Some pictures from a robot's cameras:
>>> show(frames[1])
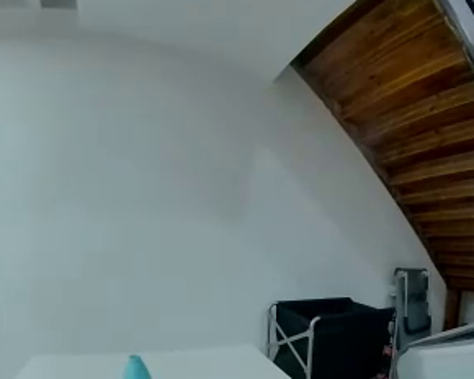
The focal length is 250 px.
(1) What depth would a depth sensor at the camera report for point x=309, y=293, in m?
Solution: 1.75 m
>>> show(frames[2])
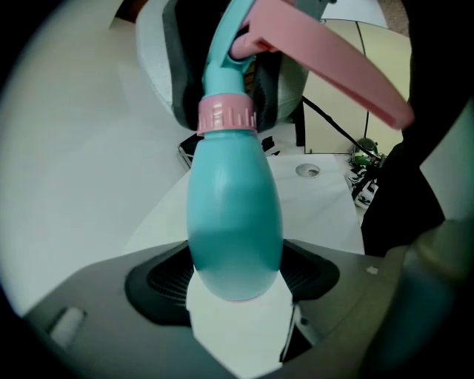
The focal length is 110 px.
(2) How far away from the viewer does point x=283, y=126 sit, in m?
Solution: 2.71 m
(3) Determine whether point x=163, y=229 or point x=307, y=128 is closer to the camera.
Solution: Point x=163, y=229
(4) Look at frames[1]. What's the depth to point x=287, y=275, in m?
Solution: 1.73 m
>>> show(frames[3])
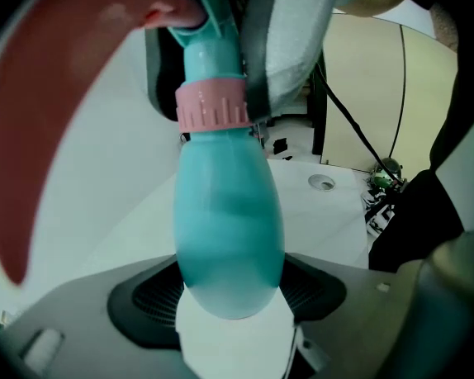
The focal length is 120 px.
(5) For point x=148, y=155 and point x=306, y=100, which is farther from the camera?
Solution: Point x=306, y=100
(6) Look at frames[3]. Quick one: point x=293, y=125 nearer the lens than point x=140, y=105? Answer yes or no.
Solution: No
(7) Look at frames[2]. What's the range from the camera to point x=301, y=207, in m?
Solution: 0.20 m
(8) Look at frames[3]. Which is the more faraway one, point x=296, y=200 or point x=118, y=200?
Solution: Point x=118, y=200
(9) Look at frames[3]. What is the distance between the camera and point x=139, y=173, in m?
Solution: 0.88 m
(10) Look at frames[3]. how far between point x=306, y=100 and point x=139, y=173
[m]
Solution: 4.28 m
